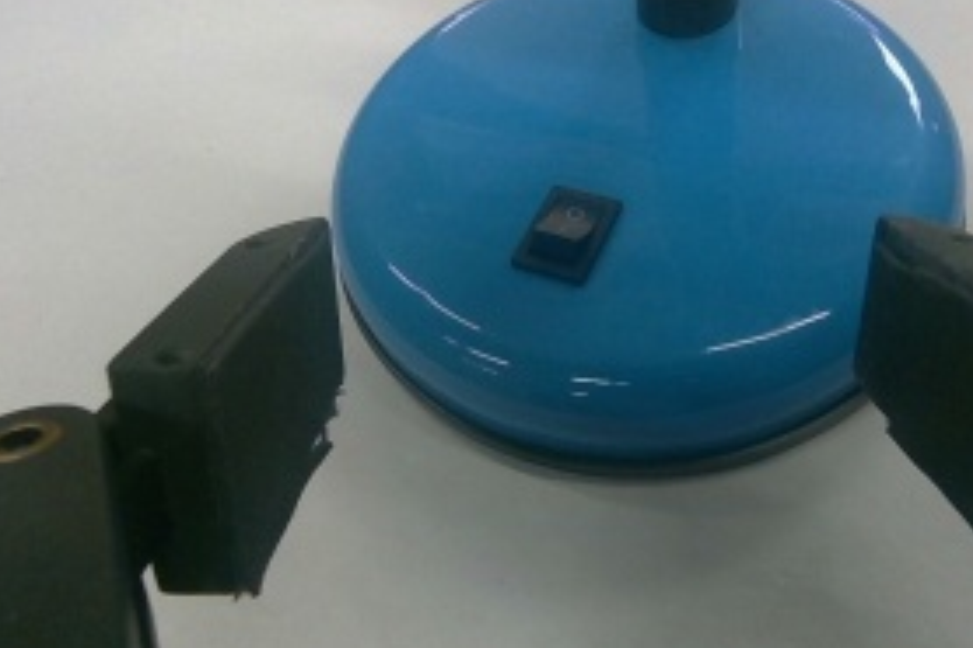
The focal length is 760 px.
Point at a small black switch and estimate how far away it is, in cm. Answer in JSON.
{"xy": [575, 218], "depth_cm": 15.0}
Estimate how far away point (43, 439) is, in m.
0.066
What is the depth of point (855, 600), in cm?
12.8
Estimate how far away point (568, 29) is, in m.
0.188
